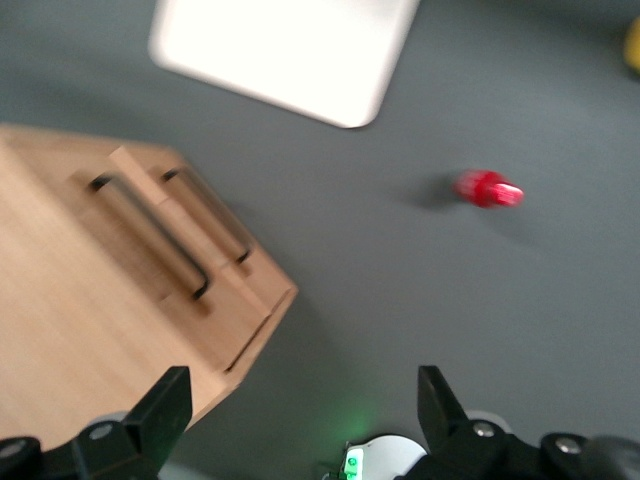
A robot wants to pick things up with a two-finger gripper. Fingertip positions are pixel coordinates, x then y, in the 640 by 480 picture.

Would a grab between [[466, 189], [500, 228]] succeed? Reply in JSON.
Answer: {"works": false, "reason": "misses"}

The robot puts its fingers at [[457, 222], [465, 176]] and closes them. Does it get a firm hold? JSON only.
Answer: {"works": false, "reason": "misses"}

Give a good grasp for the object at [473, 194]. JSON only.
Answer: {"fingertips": [[496, 217], [502, 170]]}

